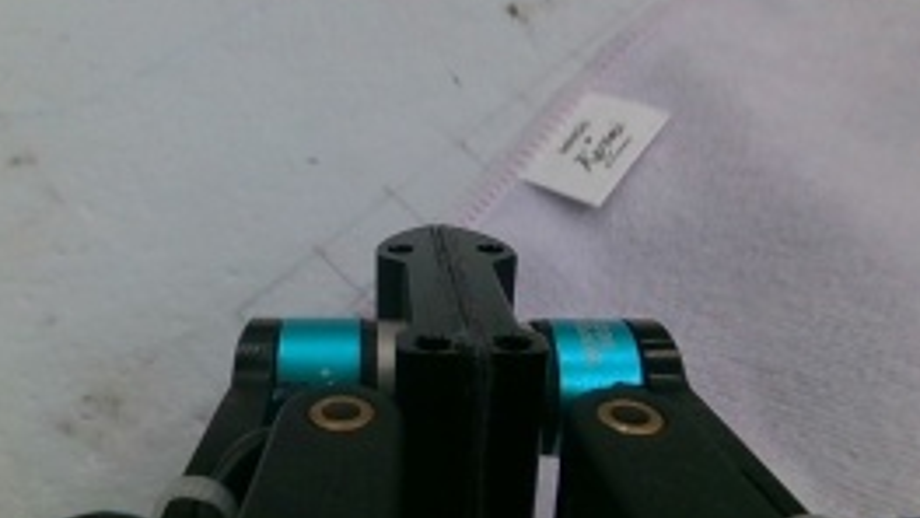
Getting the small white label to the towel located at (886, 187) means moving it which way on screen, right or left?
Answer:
right
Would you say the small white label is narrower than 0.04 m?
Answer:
yes
